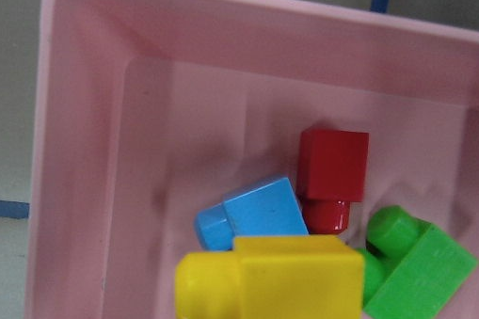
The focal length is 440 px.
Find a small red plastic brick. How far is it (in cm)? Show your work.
Location: (332, 158)
Edge pixels: (297, 178), (363, 184)
Span in the image = √((363 - 297)² + (184 - 178)²) = 66 px
Real span ≈ 3.8 cm
Distance from the camera = focal length · real span / span in the image = 440 · 3.8 / 66 = 25.3 cm
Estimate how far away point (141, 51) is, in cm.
24.3
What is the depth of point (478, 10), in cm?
26.8
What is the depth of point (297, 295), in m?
0.147
